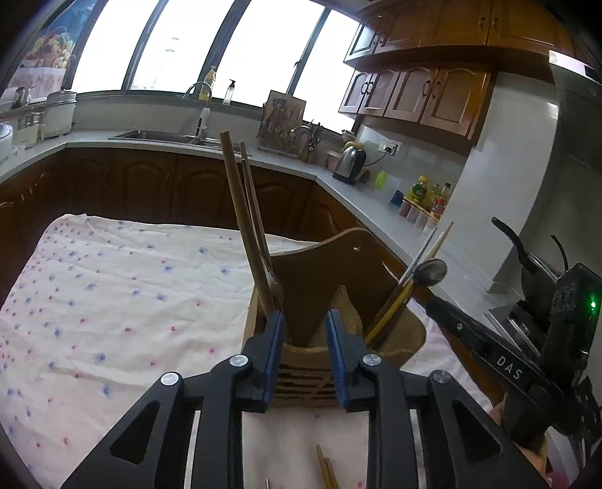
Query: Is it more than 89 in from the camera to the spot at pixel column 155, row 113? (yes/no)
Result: No.
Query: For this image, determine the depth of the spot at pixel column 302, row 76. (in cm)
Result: 141.3 cm.
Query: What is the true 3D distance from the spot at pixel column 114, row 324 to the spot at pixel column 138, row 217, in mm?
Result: 1031 mm.
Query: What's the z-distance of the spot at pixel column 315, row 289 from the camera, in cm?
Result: 17.3 cm.
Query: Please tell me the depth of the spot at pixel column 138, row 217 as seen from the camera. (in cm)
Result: 94.6 cm.
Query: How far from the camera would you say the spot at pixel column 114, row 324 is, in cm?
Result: 18.4 cm.
